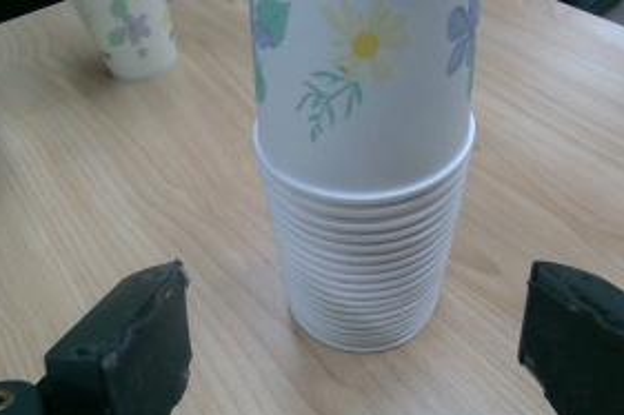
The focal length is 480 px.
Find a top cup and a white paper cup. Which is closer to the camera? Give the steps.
Top cup: at (365, 61), depth ~ 11.0 cm
White paper cup: at (129, 25), depth ~ 32.6 cm
Comparison: 11.0 < 32.6
Answer: top cup
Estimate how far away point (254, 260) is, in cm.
24.9
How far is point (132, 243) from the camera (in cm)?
26.3
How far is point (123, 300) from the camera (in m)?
0.083
